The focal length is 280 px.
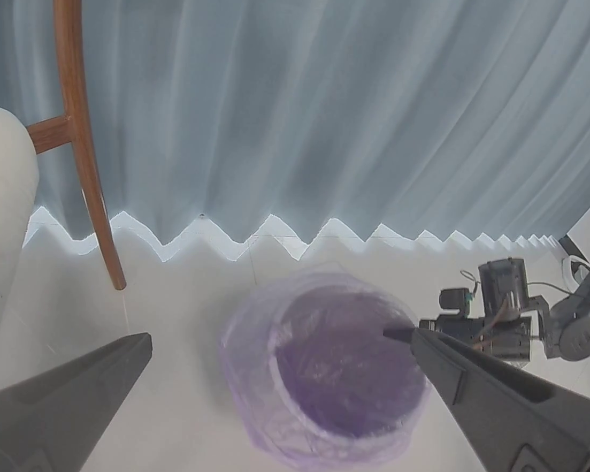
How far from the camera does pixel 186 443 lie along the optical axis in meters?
0.392

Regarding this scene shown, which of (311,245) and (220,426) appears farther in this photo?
(311,245)

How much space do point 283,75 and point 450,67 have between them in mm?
394

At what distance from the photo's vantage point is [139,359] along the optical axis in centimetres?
8.6

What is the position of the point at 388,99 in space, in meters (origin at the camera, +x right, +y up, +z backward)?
(0.180, 0.252, -0.469)

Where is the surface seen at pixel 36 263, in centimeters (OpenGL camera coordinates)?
(-56.2, -7.8, -45.9)

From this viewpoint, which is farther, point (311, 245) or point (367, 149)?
point (311, 245)

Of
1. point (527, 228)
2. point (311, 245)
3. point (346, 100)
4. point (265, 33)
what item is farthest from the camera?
point (527, 228)

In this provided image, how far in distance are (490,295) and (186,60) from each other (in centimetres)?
49.9

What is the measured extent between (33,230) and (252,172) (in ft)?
1.794

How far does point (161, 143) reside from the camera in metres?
0.416

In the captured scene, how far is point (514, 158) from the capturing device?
74.8cm

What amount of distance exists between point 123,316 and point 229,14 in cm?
57.9

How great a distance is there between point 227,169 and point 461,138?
60.8 centimetres

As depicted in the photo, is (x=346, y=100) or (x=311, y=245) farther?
(x=311, y=245)

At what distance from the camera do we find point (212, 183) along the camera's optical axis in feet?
1.976

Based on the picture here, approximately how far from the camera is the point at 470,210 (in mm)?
918

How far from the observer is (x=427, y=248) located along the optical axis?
0.984m

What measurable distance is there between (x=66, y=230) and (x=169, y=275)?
259 mm

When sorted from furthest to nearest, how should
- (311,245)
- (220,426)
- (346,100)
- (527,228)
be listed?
(527,228), (311,245), (346,100), (220,426)

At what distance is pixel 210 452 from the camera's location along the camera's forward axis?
1.302 ft

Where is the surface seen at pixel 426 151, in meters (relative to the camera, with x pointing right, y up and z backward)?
(0.322, 0.199, -0.619)

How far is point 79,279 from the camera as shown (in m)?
0.489
